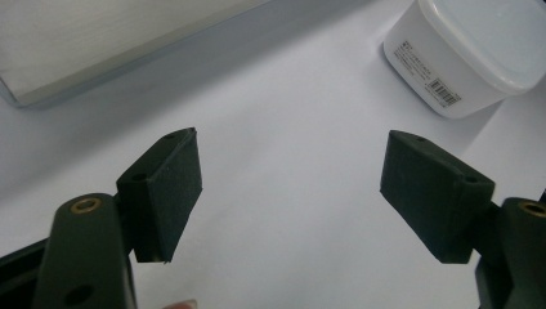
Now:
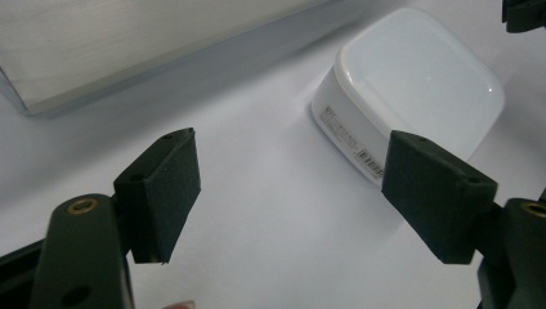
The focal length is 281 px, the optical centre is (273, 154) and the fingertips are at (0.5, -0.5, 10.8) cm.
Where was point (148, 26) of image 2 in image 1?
[141, 7]
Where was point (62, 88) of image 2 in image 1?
[52, 77]
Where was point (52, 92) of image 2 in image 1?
[41, 81]
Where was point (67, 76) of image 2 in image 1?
[57, 64]
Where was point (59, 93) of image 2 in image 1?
[50, 82]
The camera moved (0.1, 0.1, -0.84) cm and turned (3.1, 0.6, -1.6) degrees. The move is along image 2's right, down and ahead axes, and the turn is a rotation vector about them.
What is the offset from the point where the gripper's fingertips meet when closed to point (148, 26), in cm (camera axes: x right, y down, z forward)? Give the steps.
In image 1: (141, 7)
Lens distortion: small
Corrected for the turn = (141, 7) rotated by (-3.1, -0.6, 1.6) degrees = (145, 22)
Disparity in y = 22 - 26 = -4 px, too small to triangulate
Depth ≈ 21.0 cm
Right of the camera = (x - centre x) * depth / focal length = (148 - 273) * 21.0 / 281 = -9.3 cm
Down from the camera = (y - centre y) * depth / focal length = (26 - 154) * 21.0 / 281 = -9.6 cm
From the fingertips = (right, down, depth) - fingertips = (-9.3, -9.6, 21.0) - (0.5, -0.5, 10.8) = (-9.8, -9.1, 10.2) cm
Between the fingers? no
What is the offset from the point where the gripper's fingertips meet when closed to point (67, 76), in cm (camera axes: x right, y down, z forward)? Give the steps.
In image 1: (57, 64)
Lens distortion: small
Corrected for the turn = (57, 64) rotated by (-3.1, -0.6, 1.6) degrees = (58, 74)
Disparity in x = 58 - 67 = -9 px, too small to triangulate
Depth ≈ 17.8 cm
Right of the camera ≈ -13.2 cm
Down from the camera ≈ -5.0 cm
From the fingertips = (right, down, depth) - fingertips = (-13.2, -5.0, 17.8) - (0.5, -0.5, 10.8) = (-13.7, -4.5, 7.0) cm
Between the fingers? no
